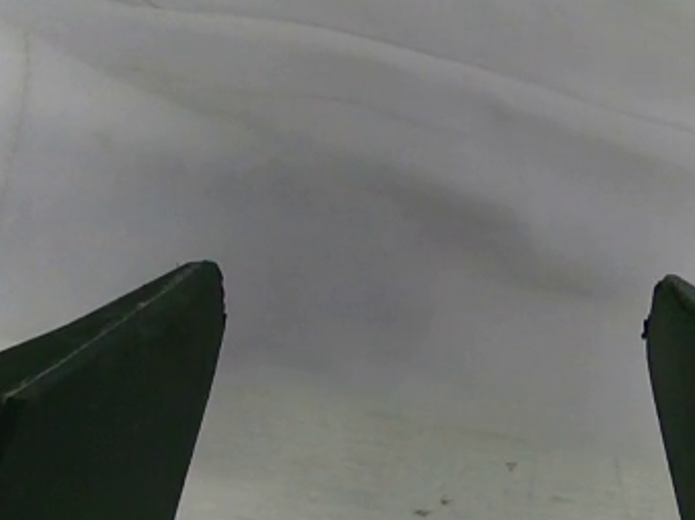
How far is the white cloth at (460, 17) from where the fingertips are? Around 2.4 in.
